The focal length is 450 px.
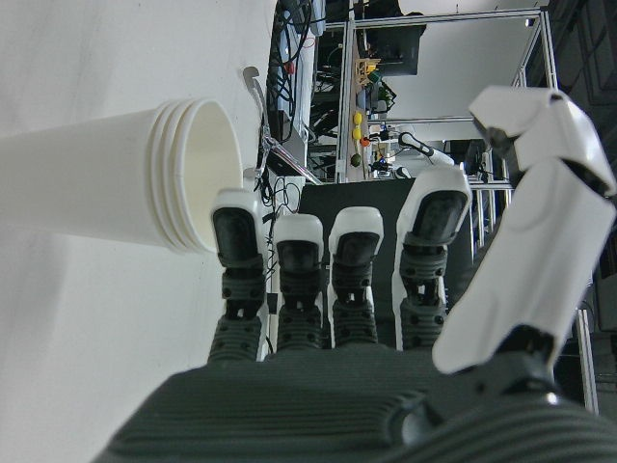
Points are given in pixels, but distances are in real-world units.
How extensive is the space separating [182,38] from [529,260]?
47.1 centimetres

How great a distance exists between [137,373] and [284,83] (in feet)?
2.370

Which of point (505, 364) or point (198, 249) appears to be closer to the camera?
point (505, 364)

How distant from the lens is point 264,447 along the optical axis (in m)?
0.066

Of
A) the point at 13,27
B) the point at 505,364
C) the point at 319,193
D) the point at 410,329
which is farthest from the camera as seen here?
the point at 319,193

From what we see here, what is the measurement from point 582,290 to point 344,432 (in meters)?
0.044

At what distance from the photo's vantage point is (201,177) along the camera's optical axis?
0.859ft

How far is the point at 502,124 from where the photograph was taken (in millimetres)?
91

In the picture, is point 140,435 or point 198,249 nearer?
point 140,435

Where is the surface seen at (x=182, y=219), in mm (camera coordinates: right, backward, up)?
(-58, -206, 7)

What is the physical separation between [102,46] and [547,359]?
1.198ft

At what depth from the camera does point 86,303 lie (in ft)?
1.053

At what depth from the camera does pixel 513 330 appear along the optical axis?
7.1 cm

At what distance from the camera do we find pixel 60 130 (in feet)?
0.756

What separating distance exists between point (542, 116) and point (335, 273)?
121mm

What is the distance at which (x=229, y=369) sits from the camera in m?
0.085

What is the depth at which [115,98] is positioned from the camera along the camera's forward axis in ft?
1.152

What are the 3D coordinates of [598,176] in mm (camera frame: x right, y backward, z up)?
(48, -74, 10)

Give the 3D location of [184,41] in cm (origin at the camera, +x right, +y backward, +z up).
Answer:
(-13.1, -46.6, 20.1)

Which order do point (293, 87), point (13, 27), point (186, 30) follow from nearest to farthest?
1. point (13, 27)
2. point (186, 30)
3. point (293, 87)

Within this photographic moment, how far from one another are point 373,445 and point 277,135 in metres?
0.839

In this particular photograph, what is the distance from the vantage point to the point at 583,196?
0.073m

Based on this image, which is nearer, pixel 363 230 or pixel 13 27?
pixel 363 230
